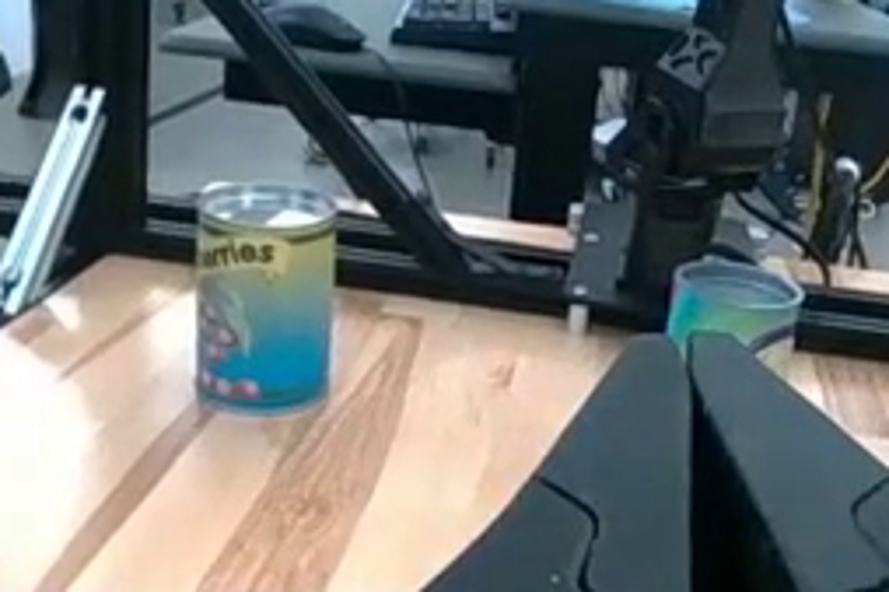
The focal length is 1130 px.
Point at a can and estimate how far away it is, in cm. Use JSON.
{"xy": [267, 222], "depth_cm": 54.7}
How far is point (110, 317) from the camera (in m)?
0.66
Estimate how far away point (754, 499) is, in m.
0.07
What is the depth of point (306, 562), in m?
0.45
